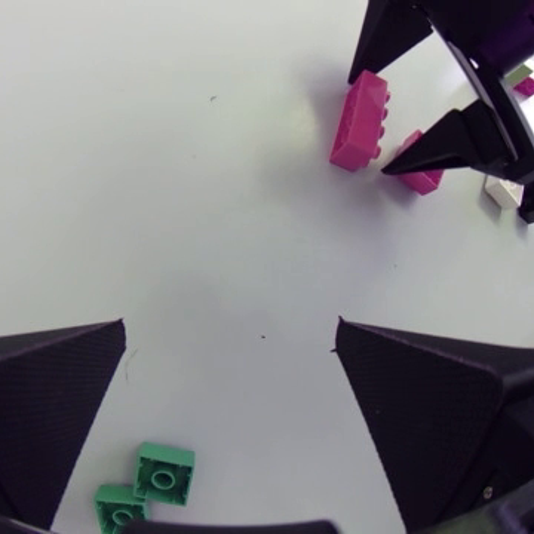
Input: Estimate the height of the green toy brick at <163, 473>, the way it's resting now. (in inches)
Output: 0.9 inches
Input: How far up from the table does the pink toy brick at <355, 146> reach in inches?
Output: 1.2 inches
